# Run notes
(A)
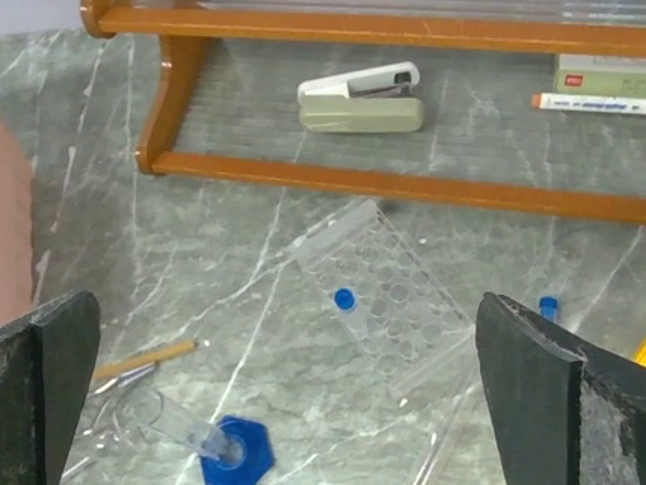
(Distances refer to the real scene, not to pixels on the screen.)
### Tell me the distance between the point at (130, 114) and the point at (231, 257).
0.200 meters

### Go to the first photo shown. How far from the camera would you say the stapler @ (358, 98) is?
0.552 meters

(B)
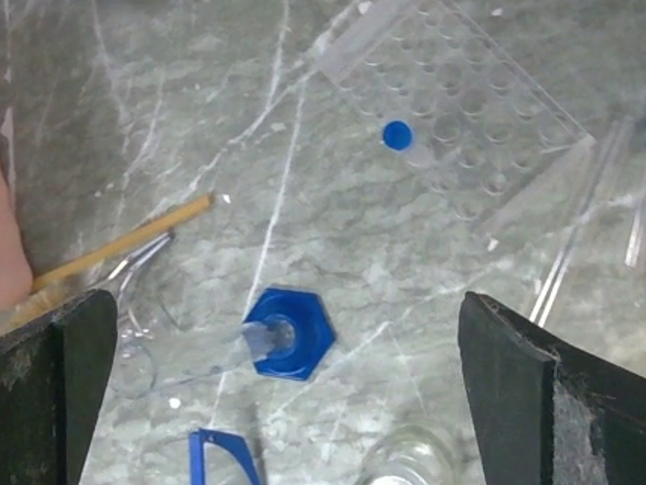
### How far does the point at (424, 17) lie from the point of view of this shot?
0.358 meters

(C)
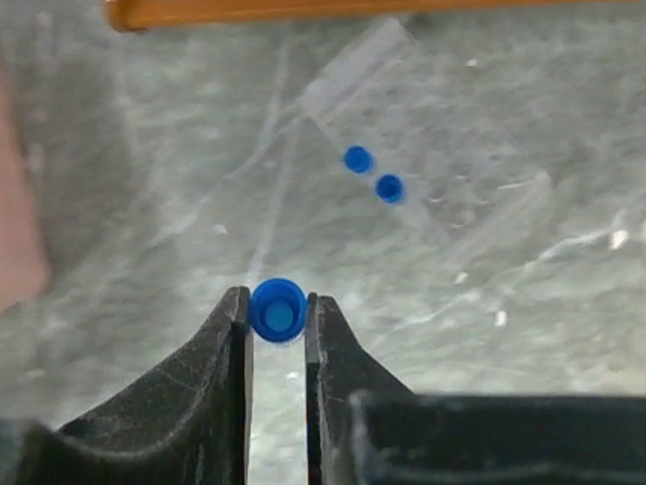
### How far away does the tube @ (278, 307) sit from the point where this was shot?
0.138 meters

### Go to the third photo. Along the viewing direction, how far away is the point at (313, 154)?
0.424 meters

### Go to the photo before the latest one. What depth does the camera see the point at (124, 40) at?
0.433 meters

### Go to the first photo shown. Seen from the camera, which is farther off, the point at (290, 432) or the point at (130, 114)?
The point at (130, 114)

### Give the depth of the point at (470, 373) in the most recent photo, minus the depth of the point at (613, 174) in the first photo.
-0.162 meters

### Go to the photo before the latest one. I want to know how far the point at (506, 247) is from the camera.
0.359 meters

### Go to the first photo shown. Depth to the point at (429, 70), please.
0.605 meters

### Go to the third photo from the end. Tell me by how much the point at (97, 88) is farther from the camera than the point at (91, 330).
0.515 meters

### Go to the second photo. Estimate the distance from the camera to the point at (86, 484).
0.424 meters

